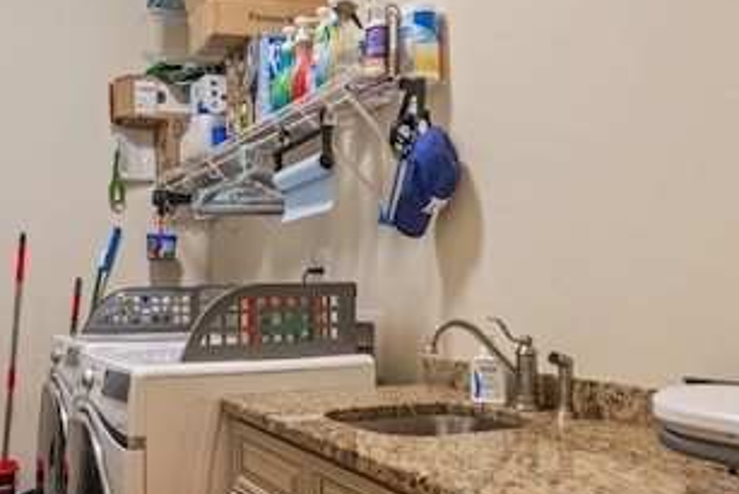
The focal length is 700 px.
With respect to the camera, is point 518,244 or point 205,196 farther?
point 205,196

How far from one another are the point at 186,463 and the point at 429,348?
2.12 ft

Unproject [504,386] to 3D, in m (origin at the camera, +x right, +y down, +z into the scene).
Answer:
(0.28, 0.32, 1.62)

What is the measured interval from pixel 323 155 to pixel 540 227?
2.47 ft

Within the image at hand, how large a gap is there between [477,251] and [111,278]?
7.00 feet

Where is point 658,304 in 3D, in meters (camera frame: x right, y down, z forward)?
(0.52, 0.12, 1.43)

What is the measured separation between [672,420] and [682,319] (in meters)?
0.54

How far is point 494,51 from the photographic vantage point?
182cm

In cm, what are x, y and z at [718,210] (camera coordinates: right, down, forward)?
(57, -5, 134)

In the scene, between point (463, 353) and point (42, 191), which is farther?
point (42, 191)

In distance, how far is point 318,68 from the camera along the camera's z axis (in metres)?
2.07

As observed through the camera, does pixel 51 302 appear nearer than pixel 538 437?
No

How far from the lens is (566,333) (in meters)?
1.60

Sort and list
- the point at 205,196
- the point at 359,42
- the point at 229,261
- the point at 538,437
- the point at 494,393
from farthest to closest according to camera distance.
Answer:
the point at 229,261, the point at 205,196, the point at 359,42, the point at 494,393, the point at 538,437

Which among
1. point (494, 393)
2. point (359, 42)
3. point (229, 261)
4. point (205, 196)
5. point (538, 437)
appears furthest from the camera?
point (229, 261)

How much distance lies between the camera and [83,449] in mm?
1802

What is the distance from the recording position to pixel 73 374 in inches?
82.8

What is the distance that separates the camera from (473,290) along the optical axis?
1851mm

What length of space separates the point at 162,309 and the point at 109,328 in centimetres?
27

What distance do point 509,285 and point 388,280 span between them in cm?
50

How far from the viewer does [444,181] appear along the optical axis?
6.05ft

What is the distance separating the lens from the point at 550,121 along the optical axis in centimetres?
166

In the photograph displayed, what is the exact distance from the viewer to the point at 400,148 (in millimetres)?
1953
